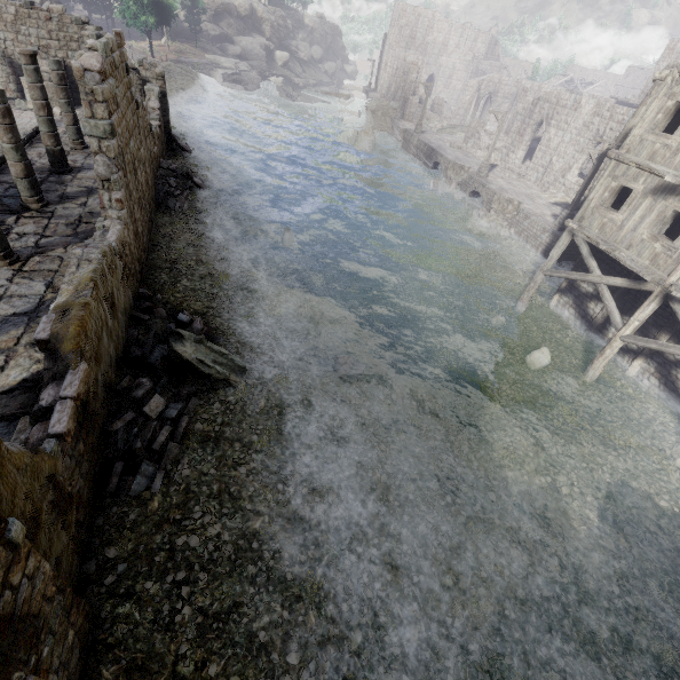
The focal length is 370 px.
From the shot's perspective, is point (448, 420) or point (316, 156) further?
point (316, 156)

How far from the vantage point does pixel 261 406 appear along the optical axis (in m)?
10.8

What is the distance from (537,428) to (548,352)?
4.00 m

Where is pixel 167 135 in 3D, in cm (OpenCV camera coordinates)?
(-1204, -1428, 2530)

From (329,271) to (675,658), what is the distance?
17.0 metres

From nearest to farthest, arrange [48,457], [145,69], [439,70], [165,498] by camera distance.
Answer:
[48,457], [165,498], [145,69], [439,70]

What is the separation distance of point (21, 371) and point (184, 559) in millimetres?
4962

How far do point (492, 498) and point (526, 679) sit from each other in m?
3.86

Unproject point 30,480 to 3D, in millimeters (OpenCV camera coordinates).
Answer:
(-4101, 1851, 4826)

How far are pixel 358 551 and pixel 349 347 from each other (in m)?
7.56

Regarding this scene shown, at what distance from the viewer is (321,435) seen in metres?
10.8

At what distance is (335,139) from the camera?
41.6m

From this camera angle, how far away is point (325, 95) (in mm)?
58170

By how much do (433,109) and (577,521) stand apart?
5851 cm

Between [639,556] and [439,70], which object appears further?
[439,70]

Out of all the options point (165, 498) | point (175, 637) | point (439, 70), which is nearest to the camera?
point (175, 637)

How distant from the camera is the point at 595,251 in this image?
1722 cm

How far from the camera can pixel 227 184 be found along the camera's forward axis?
80.7 ft

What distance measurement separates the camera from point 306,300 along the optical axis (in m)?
16.4

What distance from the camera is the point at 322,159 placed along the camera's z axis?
115 ft

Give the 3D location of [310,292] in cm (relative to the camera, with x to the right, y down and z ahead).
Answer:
(-137, -223, 1706)

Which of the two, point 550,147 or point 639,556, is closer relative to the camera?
point 639,556

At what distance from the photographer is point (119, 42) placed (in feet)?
39.1
